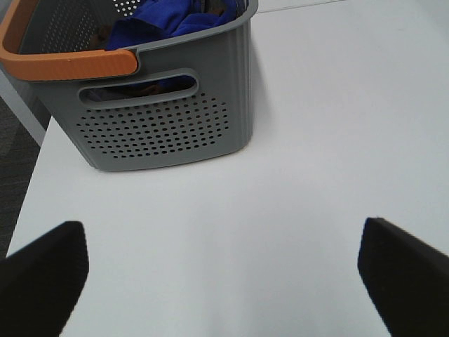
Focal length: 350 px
fingertips to the basket located at (169, 126): 29.1 cm
the orange handle located at (66, 63) lateral offset from the jaws: Left 13.6 cm
fingers to the orange handle located at (66, 63) forward along the tool axis: 21.9 cm
